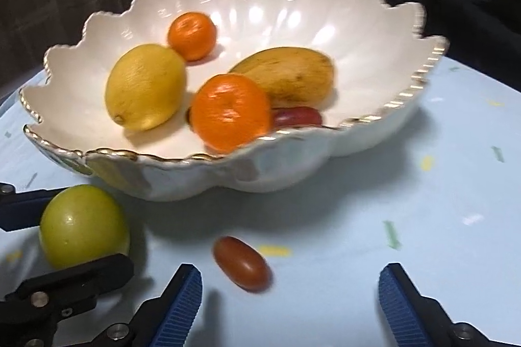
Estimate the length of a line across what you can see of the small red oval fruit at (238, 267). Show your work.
Real span ≈ 1.8 cm
Opposite edges: (228, 278), (256, 250)
Span in pixels = √((256 - 228)² + (278 - 250)²) = 40 px
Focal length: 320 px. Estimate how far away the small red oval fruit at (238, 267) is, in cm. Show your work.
Distance = focal length × real span / span in pixels = 320 × 1.8 / 40 = 14.4 cm
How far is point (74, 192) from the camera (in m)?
0.120
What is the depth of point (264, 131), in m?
0.170
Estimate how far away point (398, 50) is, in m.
0.192
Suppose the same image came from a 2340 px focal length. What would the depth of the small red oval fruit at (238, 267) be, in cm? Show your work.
Distance = focal length × real span / span in pixels = 2340 × 1.8 / 40 = 105.3 cm
